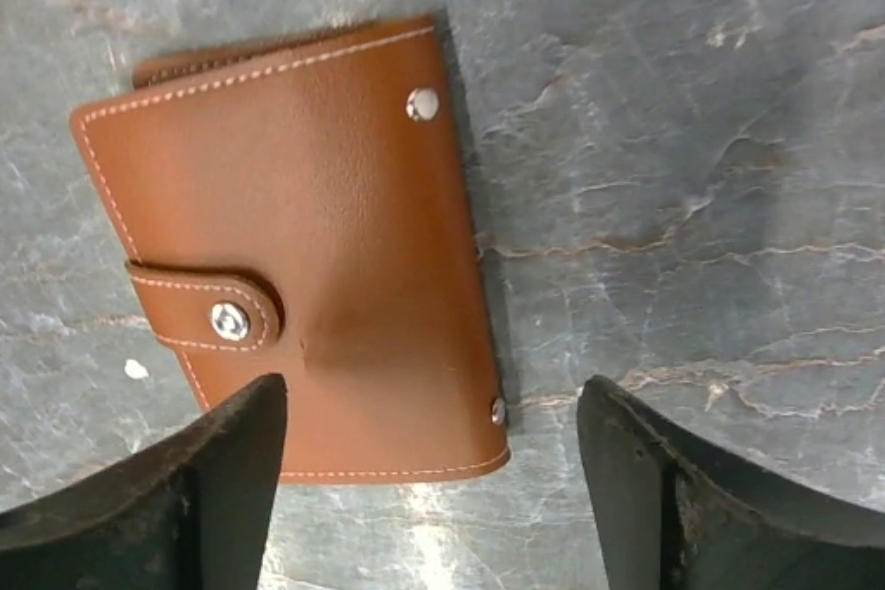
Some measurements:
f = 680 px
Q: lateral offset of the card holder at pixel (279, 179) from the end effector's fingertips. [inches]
1.2 in to the left
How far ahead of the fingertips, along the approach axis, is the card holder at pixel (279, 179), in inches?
1.1 in
